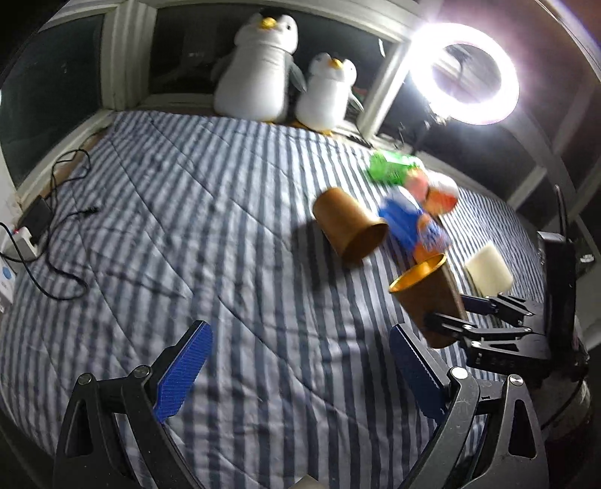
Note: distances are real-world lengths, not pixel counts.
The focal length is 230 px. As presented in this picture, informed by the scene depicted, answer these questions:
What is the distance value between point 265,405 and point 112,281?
200 millimetres

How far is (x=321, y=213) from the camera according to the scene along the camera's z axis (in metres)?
0.28

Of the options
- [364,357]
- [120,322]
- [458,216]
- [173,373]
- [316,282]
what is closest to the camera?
[173,373]

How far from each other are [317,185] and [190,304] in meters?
0.27

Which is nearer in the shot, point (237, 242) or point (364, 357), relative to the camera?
point (364, 357)

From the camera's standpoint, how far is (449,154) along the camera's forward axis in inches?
26.51

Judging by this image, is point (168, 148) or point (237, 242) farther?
point (168, 148)

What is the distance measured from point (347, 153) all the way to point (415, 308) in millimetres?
389

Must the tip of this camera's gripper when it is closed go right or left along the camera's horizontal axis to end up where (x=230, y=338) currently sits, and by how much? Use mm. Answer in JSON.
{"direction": "left", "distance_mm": 65}

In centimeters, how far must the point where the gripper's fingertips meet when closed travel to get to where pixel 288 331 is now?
9.7

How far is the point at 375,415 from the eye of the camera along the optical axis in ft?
0.61

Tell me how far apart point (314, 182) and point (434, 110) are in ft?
1.44

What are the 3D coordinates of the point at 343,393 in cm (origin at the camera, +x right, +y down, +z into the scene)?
(4.0, 13.2, 19.4)

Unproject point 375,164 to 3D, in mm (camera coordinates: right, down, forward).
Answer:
(150, -188, 430)

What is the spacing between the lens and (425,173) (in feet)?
1.22

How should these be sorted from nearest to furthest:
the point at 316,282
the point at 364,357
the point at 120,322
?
the point at 120,322 → the point at 364,357 → the point at 316,282

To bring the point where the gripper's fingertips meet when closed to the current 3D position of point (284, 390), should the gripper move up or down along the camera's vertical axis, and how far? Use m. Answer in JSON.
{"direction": "down", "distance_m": 0.086}

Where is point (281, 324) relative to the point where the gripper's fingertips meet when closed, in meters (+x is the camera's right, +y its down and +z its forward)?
(-0.020, 0.032, 0.090)

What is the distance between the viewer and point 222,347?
7.50 inches

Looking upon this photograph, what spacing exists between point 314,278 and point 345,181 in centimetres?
22.4

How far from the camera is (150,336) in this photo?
0.568ft

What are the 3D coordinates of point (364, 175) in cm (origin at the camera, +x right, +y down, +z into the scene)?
(12.9, -16.5, 44.2)

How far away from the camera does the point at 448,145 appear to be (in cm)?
64.3

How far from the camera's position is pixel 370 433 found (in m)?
0.17

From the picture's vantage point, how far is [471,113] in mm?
383

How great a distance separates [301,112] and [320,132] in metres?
0.08

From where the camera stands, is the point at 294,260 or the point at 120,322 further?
the point at 294,260
